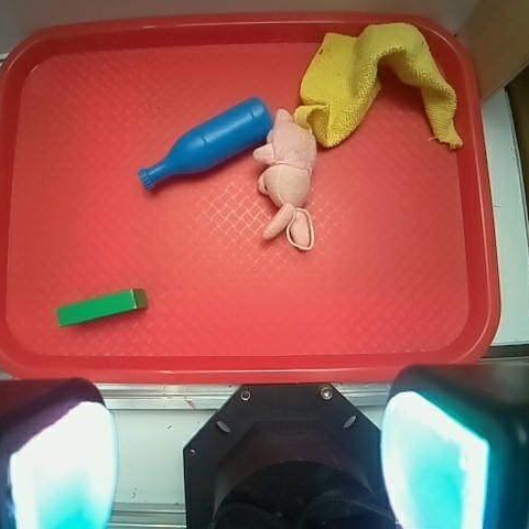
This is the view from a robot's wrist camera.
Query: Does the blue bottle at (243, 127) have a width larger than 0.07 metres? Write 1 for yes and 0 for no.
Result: 0
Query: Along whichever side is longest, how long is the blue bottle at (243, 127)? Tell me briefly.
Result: It measures roughly 0.111 metres.
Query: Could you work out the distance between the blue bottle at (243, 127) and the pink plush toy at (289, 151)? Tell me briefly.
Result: About 0.043 metres apart.
